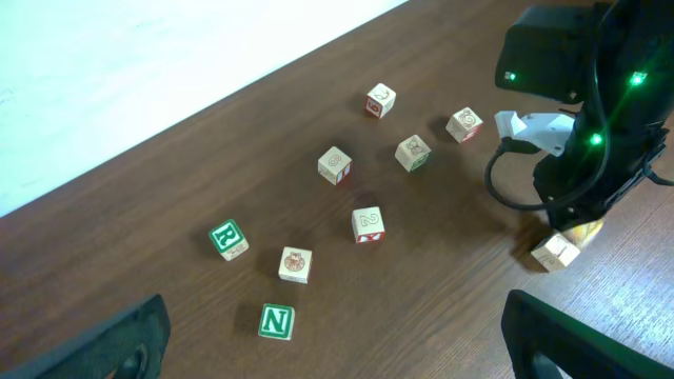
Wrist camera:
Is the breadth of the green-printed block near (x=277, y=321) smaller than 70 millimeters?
Yes.

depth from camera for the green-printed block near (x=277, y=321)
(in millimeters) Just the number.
335

